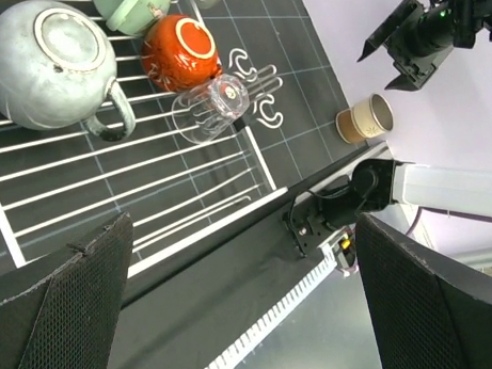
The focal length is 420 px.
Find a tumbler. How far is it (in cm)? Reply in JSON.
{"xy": [366, 117], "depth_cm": 74.8}
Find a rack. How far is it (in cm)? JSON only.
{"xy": [70, 182], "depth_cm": 41.6}
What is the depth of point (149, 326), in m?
0.426
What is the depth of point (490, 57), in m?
0.729
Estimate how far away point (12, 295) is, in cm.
7.9
